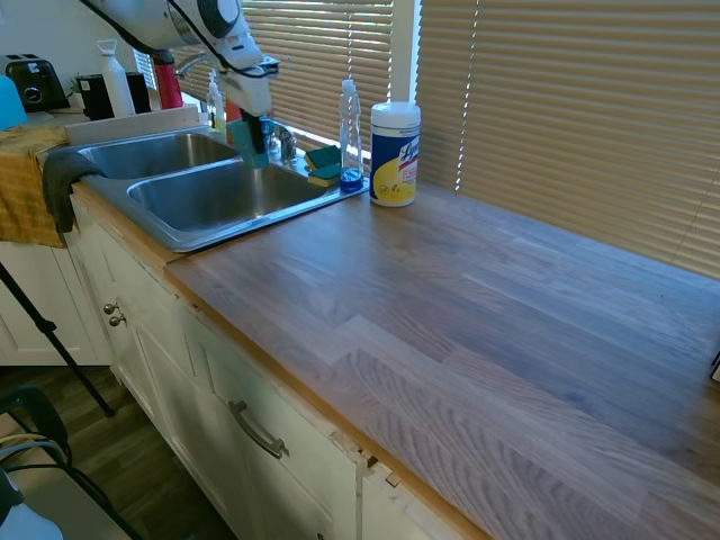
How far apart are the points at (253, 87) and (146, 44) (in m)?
0.169
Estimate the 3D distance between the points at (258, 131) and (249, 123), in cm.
2.4
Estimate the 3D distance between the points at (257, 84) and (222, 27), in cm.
10.5
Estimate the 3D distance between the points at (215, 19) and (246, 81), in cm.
10.9
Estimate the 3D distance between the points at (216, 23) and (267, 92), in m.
0.136
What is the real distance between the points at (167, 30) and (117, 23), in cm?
6.7
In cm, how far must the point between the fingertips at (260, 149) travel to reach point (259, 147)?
1.2
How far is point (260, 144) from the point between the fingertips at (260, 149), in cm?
1.6
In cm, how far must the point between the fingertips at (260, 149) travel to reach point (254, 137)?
3.4
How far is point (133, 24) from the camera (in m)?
0.657
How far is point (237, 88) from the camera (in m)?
0.801
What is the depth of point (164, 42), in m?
0.686
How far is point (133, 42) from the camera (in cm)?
68.4
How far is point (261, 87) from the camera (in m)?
0.763
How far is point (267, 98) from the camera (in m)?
0.775
